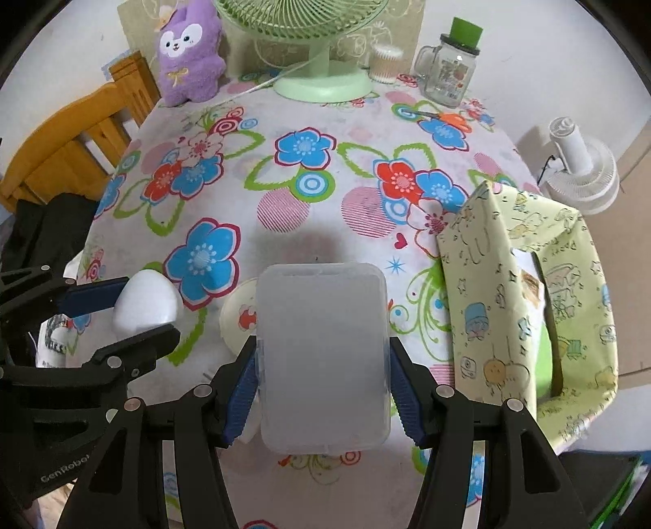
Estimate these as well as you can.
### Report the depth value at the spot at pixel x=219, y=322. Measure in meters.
It's roughly 0.20 meters from the lens.

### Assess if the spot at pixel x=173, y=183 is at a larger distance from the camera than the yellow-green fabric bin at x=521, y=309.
yes

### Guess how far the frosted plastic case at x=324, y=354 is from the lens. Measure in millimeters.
100 millimeters from the camera.

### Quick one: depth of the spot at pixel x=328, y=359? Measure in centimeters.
Somewhere near 10 centimeters.

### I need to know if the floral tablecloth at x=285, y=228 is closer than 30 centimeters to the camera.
yes

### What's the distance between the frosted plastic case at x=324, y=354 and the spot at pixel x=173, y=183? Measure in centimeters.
I get 29 centimeters.

